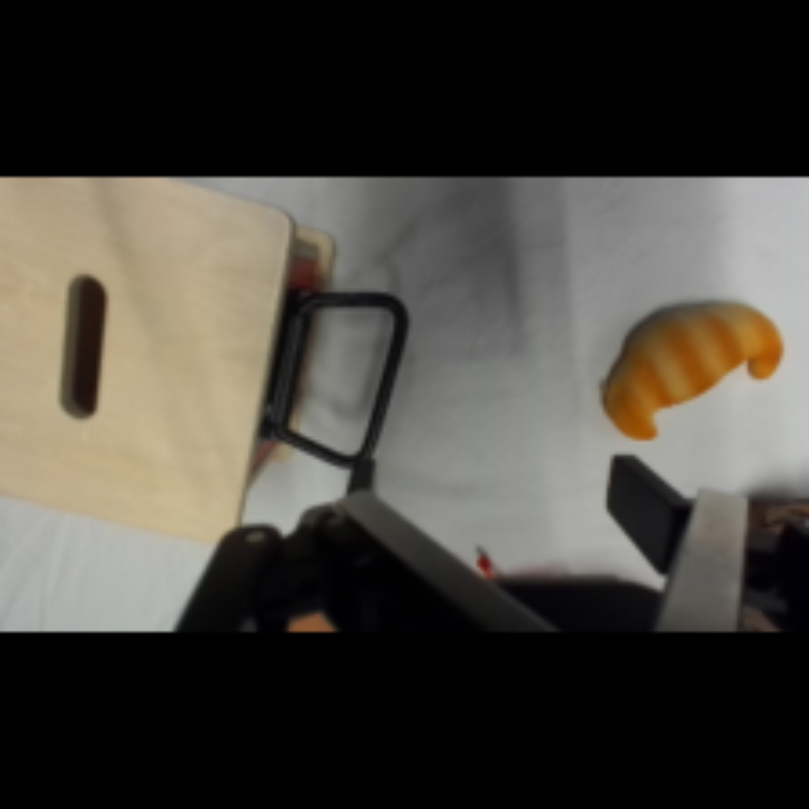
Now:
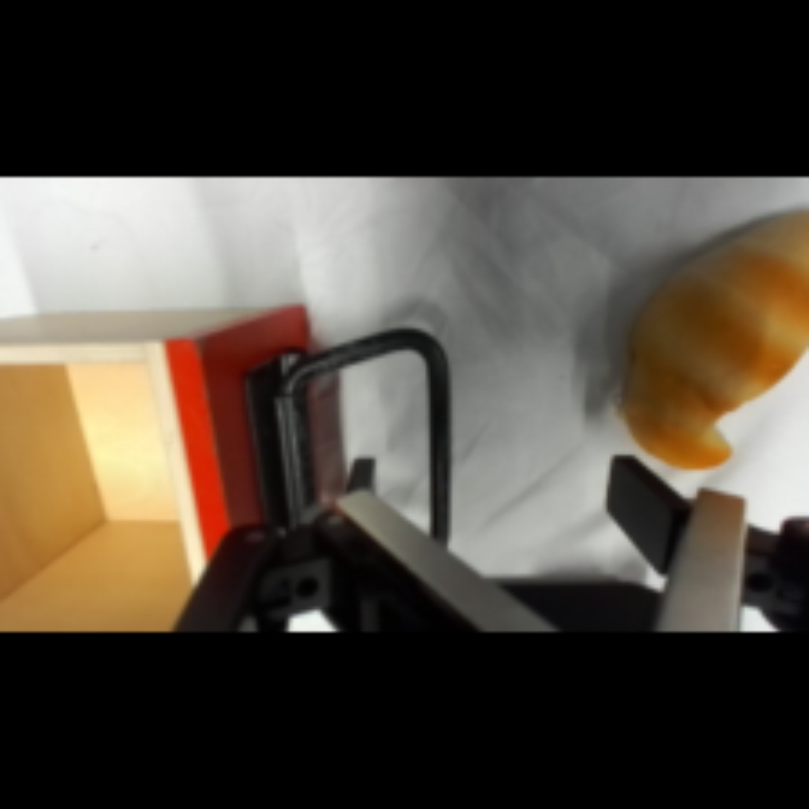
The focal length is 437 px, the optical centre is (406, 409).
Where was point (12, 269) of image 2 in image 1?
hidden
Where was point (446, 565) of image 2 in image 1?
on the gripper
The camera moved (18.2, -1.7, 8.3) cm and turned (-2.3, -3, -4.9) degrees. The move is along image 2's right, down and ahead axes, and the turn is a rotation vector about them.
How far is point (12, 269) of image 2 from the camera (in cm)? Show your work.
In image 1: hidden, so can't triangulate
Estimated depth: about 19.8 cm
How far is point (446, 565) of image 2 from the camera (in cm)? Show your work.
In image 1: it moves with the camera, so can't triangulate
Estimated depth: about 8.3 cm
